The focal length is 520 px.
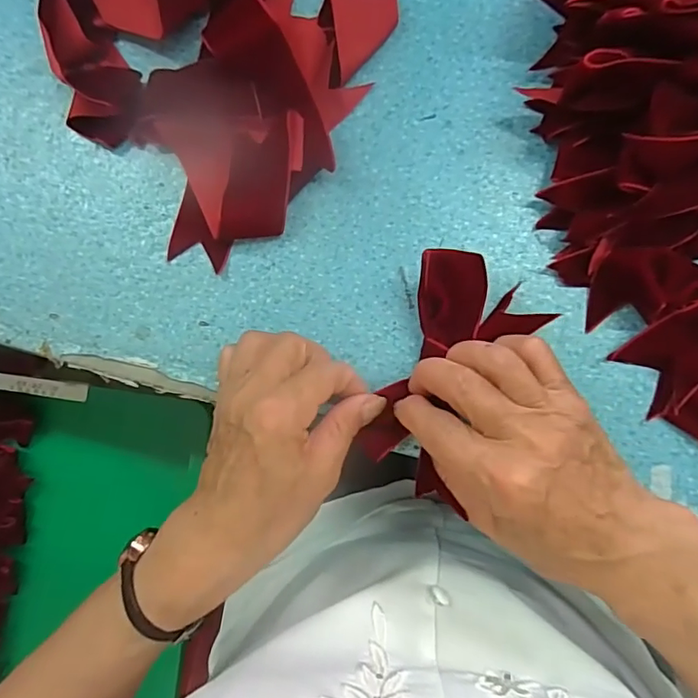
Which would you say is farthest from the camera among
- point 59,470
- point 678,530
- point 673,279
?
point 59,470

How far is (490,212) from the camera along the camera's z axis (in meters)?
0.304

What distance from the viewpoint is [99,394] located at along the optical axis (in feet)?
1.870

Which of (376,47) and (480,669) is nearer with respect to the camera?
(480,669)

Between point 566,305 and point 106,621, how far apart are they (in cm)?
29.0

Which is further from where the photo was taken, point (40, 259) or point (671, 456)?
point (40, 259)

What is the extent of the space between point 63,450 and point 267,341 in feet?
1.363

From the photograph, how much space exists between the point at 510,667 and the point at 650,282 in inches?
7.83

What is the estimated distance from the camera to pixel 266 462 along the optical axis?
23.9 cm

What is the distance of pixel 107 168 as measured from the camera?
0.325 m

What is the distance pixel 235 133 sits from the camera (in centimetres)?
30.5

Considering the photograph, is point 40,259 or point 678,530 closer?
point 678,530

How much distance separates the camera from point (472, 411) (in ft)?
0.794

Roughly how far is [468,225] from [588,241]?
0.064m

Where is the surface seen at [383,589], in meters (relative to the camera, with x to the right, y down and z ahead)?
(0.017, 0.125, 0.278)

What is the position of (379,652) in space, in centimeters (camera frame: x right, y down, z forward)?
(1.3, 14.0, 24.6)

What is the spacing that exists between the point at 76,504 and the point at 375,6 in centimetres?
57.4

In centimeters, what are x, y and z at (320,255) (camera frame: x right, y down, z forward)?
(-1.8, -5.7, 31.1)

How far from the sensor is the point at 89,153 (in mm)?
326

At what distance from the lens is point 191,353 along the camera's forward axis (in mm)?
313

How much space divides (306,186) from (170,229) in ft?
0.298

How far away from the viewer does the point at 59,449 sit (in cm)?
56.2

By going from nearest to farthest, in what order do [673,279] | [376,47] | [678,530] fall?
1. [678,530]
2. [673,279]
3. [376,47]
